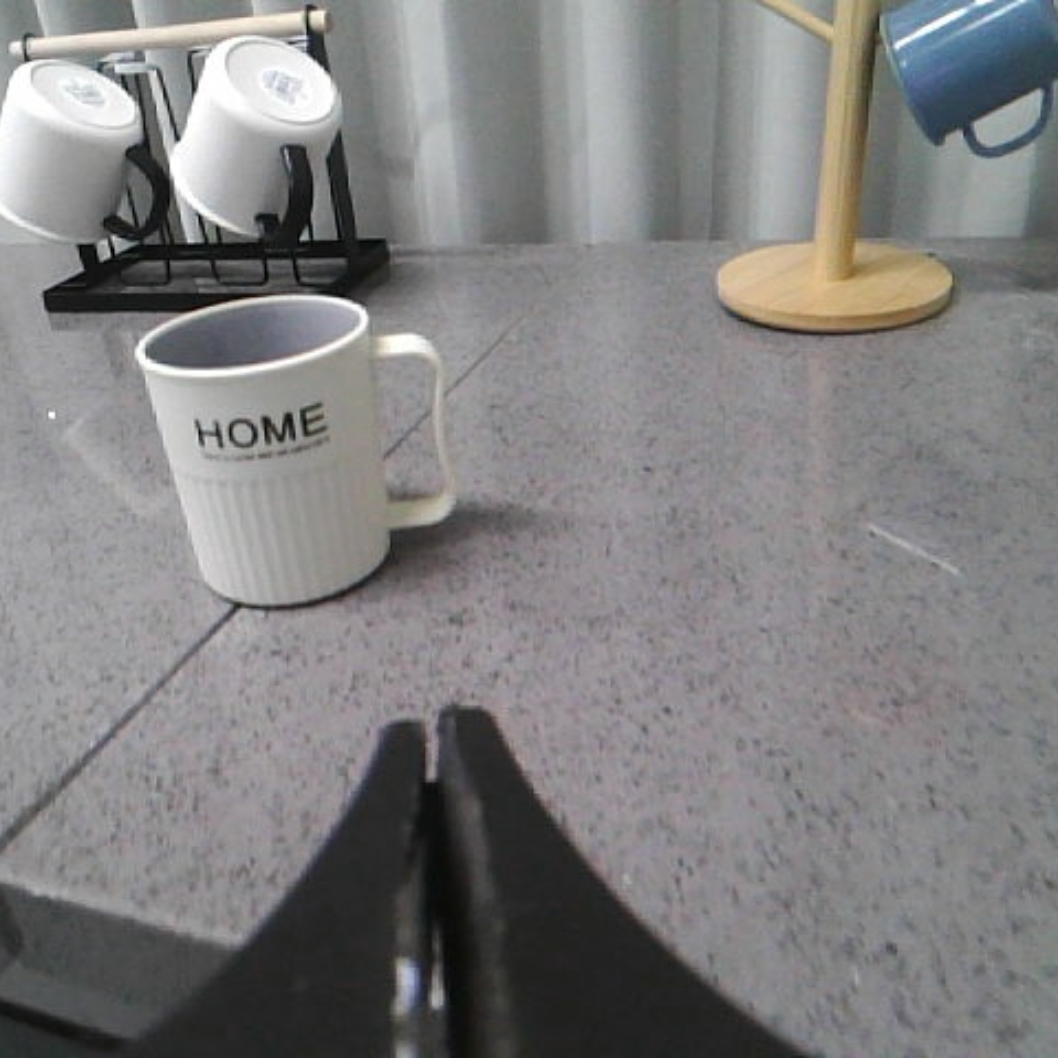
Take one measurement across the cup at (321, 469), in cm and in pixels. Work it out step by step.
Actual size ≈ 11.4 cm
Edge pixels: (269, 296), (356, 582)
Size in the image = √((356 − 269)² + (582 − 296)²) = 299 px
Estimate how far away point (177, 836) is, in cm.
30.1
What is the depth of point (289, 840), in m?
0.295
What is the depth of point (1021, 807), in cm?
27.8
